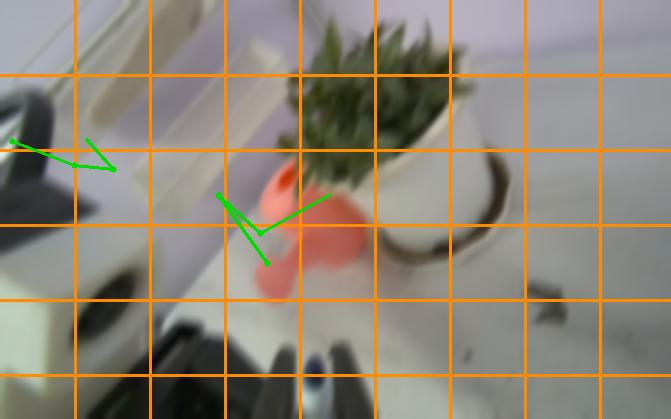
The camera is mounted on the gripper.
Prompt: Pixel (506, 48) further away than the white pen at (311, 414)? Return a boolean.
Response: true

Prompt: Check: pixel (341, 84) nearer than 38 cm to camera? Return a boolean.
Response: true

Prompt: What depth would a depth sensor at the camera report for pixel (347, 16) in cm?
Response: approximately 56.9 cm

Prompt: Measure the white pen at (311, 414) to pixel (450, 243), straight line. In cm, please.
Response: approximately 26.6 cm

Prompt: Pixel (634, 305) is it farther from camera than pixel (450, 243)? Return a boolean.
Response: false

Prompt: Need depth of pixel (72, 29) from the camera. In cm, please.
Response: approximately 41.2 cm

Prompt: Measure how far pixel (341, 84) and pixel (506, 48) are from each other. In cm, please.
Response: approximately 31.8 cm

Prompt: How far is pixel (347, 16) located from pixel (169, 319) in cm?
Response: approximately 69.3 cm

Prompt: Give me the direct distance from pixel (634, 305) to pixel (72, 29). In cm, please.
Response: approximately 73.1 cm

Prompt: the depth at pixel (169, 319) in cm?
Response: approximately 58.8 cm

